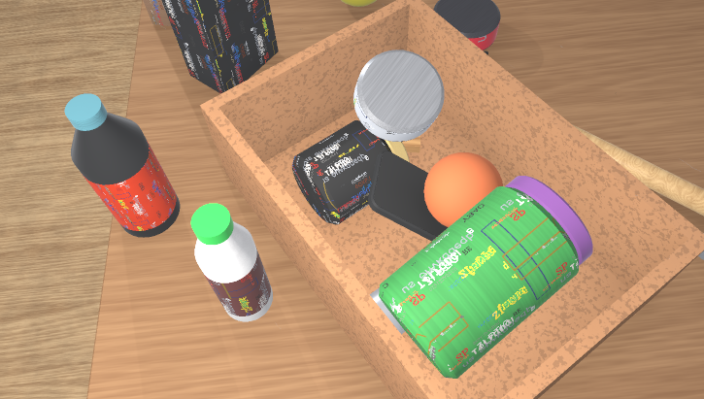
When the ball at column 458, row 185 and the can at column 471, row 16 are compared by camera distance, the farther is the can.
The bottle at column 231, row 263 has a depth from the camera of four hundred seventy-five millimetres.
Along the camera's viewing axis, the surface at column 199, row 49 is six hundred seventy-two millimetres out.
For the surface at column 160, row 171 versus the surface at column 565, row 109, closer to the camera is the surface at column 160, row 171.
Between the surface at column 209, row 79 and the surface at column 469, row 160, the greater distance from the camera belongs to the surface at column 209, row 79.
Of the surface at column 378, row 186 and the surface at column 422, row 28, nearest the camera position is the surface at column 378, row 186.
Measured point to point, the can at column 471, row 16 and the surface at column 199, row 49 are three hundred thirty-five millimetres apart.
